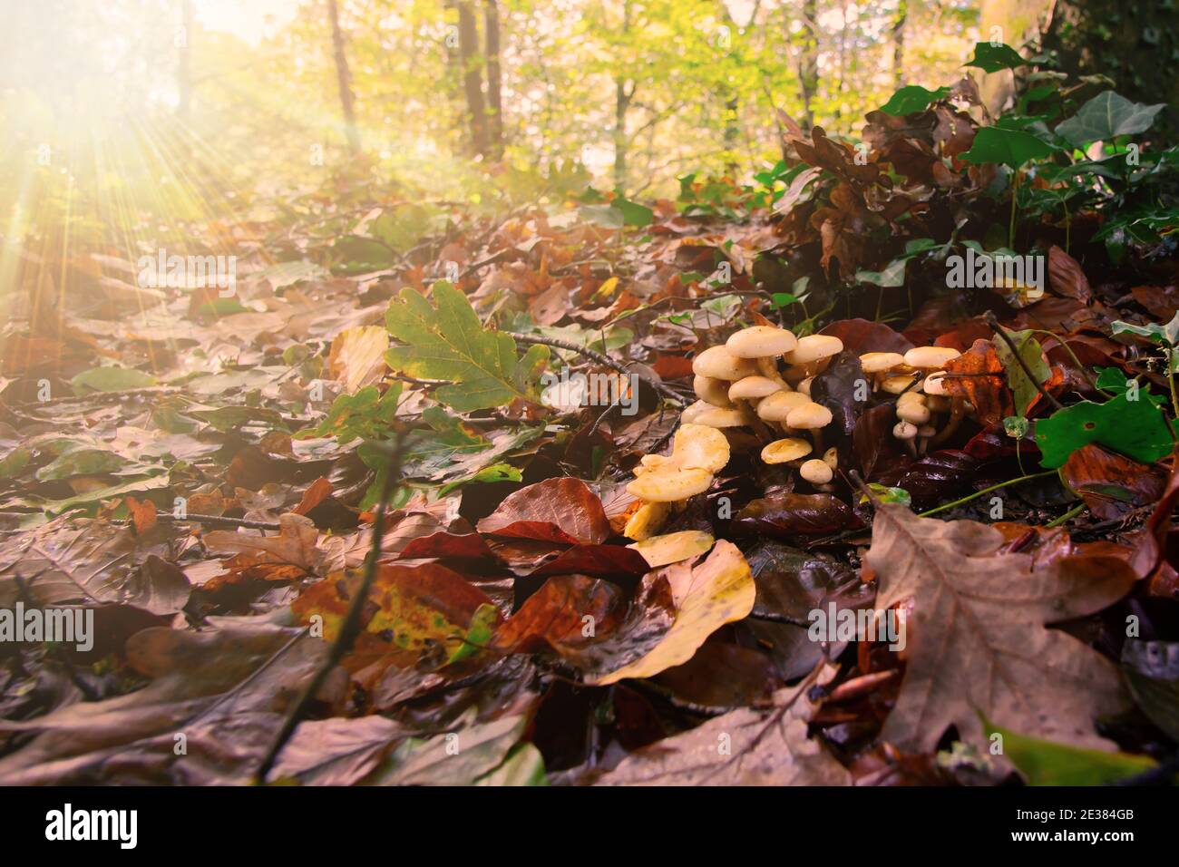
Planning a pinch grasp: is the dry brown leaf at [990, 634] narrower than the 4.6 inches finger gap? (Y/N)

Y

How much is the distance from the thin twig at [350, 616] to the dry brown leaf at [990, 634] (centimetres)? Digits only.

16.5

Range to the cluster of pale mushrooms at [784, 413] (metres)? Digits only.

0.309

